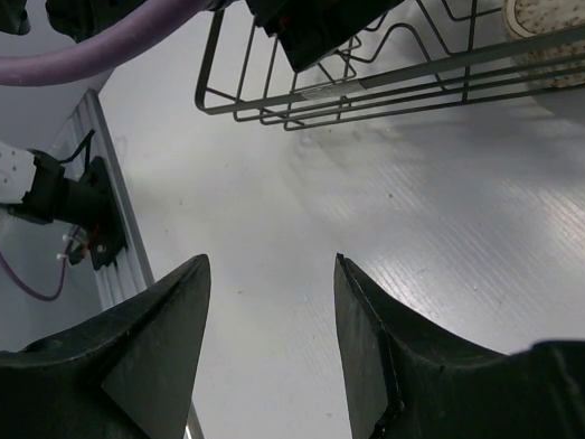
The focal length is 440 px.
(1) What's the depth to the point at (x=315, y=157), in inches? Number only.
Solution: 16.5
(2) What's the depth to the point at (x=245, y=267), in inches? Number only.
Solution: 17.4
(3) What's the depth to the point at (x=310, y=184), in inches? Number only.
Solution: 16.4
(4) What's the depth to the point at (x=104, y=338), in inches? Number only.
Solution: 3.1
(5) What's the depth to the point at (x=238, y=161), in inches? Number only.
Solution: 19.3
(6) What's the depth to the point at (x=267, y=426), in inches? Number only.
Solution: 14.9
